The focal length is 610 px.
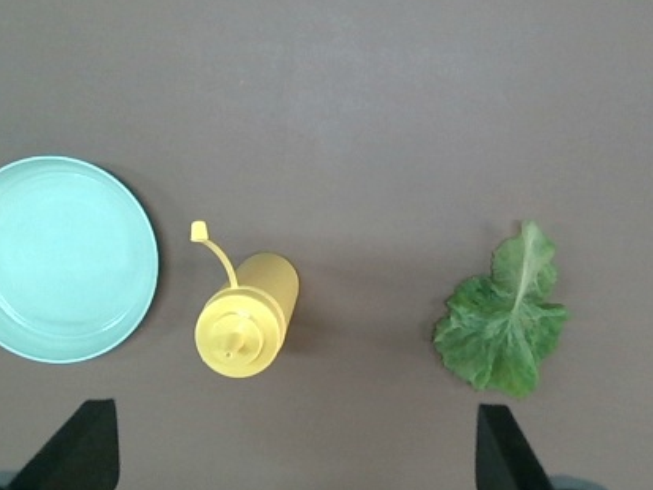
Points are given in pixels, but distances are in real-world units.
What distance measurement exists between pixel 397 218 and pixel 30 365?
1.295 ft

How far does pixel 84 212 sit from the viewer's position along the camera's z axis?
59.1 centimetres

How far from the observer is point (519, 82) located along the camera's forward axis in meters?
0.56

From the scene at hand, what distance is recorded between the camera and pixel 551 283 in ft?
1.90

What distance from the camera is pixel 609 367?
0.60 metres

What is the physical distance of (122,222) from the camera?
0.59 metres

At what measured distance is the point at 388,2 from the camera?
0.56 metres

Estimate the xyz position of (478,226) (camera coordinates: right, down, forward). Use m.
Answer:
(0.146, -0.018, 0.586)

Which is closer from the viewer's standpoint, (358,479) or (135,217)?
(135,217)

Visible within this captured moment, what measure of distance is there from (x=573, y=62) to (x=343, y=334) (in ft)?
1.12

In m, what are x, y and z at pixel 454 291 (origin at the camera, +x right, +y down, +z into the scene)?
(0.125, 0.045, 0.597)

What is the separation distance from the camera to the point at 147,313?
2.016 ft

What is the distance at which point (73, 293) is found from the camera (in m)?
0.61

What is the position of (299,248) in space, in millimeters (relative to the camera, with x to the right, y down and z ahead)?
(-26, 3, 597)

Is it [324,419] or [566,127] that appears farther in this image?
[324,419]

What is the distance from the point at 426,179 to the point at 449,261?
8.3cm

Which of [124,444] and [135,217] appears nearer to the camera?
[135,217]

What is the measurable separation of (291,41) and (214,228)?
193mm

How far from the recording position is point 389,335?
1.994 feet

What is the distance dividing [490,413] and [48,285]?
0.55 meters

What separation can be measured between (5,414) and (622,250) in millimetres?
635
